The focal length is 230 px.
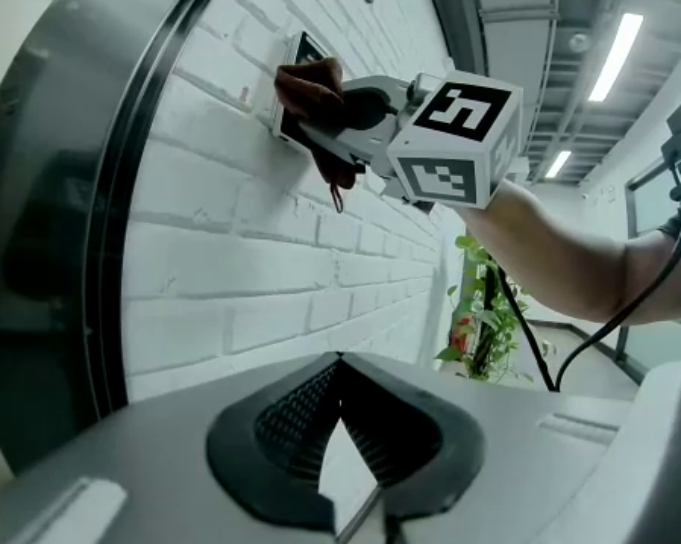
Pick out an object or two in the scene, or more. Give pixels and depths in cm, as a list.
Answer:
- cloth (314, 103): 16.7 cm

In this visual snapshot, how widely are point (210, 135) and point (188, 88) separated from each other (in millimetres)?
47

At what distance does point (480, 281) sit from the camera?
4.530ft

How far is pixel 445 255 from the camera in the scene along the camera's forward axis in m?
1.45

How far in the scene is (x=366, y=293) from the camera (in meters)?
0.49

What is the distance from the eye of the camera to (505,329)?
118.3 cm

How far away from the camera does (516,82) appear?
1.57m

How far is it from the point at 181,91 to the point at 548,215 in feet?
1.18

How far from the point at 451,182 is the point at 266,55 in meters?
0.25

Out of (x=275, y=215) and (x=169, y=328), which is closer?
(x=169, y=328)

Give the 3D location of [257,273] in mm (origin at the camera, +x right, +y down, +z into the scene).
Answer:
(-92, 3, 245)

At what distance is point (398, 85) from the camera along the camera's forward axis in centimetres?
16.9

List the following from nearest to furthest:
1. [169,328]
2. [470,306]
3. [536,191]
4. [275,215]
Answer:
[169,328], [275,215], [470,306], [536,191]

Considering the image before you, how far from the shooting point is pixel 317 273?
0.34 meters

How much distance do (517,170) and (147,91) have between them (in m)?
4.78

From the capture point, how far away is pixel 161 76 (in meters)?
0.11

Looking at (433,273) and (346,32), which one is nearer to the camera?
(346,32)

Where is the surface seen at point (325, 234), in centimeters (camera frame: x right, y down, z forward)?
(-2.3, -5.7, 33.9)
